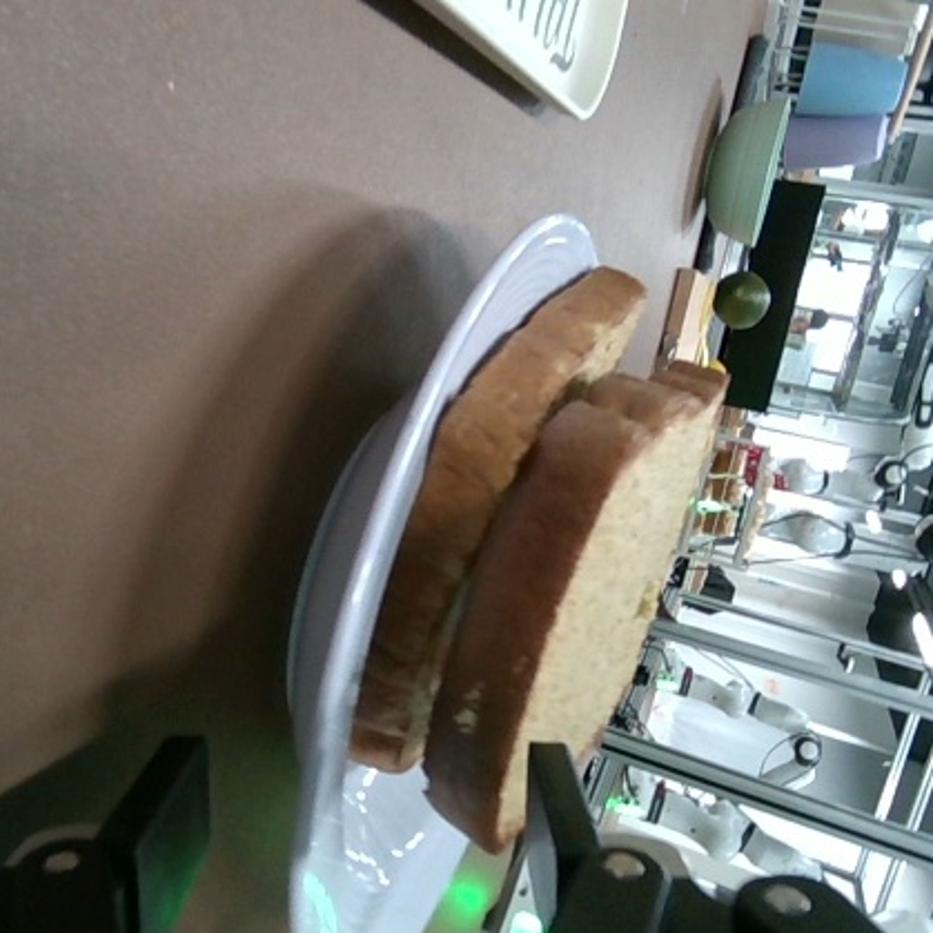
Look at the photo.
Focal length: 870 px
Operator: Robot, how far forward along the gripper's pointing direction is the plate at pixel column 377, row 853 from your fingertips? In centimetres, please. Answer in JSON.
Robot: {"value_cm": 8}
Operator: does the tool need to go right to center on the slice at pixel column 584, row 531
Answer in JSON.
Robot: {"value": true}
